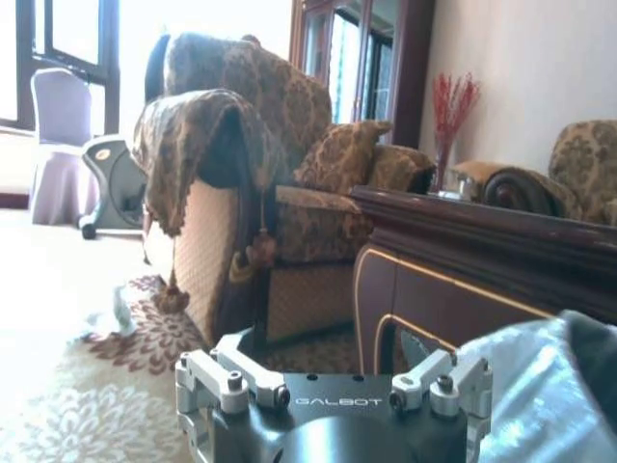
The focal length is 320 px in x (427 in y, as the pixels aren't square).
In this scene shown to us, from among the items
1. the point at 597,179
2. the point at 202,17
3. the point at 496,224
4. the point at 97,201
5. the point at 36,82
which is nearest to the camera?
the point at 496,224

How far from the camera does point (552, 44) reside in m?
2.112

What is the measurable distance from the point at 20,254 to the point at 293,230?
158.0 centimetres

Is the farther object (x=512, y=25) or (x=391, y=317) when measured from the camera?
(x=512, y=25)

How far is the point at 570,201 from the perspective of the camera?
1664 mm

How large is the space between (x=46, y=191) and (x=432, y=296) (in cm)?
271.4

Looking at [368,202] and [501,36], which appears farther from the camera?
[501,36]

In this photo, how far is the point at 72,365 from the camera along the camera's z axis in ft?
3.036

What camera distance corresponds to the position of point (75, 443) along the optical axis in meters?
0.697

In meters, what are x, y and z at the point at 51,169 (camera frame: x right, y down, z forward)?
(-1.876, -0.358, 2.250)

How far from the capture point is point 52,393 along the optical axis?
0.816m

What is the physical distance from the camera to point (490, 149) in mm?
2431

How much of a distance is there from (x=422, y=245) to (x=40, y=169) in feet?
8.972

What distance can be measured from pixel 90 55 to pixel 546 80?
144.40 inches

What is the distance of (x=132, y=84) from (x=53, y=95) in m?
0.659

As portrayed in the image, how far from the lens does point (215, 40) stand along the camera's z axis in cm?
146.6

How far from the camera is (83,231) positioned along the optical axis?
6.787 ft

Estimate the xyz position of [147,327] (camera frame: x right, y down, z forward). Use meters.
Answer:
(-0.621, 0.259, 1.177)

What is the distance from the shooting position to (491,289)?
521mm

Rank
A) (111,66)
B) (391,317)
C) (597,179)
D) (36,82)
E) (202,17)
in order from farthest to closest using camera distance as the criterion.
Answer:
(202,17) > (111,66) > (36,82) > (597,179) > (391,317)

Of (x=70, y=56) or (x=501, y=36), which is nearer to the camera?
(x=501, y=36)

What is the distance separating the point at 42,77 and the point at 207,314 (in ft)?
8.517

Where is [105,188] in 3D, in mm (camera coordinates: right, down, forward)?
(-1454, -249, 2201)
